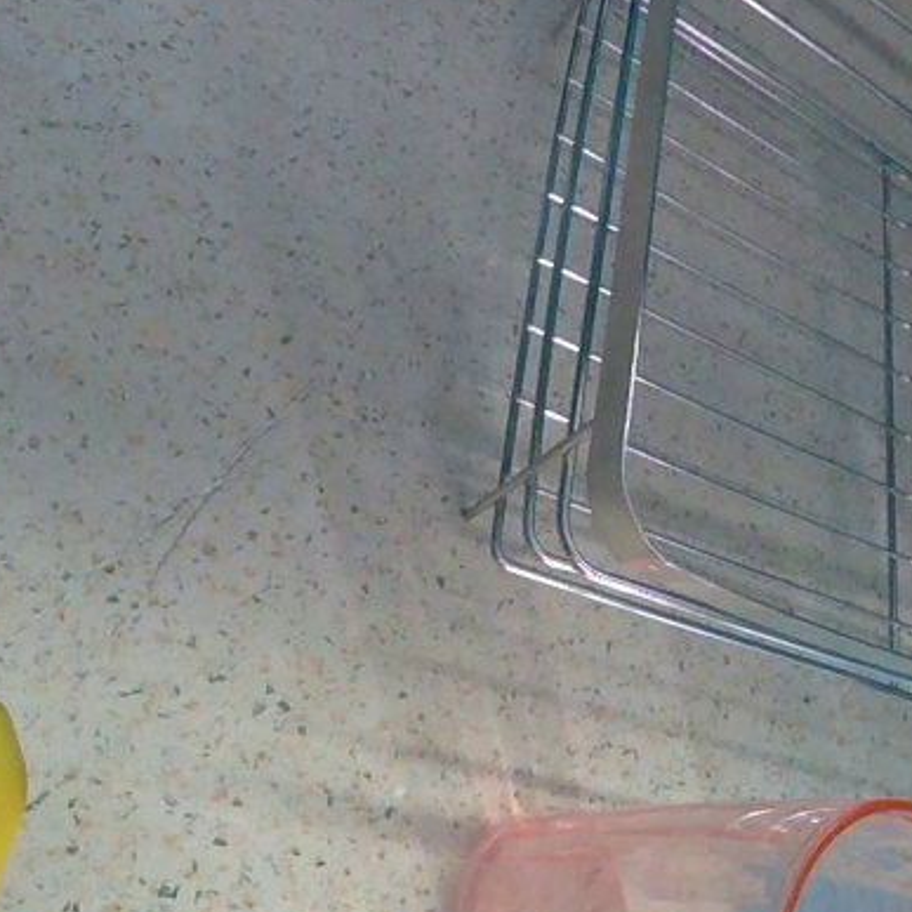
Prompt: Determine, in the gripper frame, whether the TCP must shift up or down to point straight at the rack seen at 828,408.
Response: down

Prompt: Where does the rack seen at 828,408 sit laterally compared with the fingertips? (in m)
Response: right 0.171m

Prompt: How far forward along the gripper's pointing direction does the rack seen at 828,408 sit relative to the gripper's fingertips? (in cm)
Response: 33.2cm

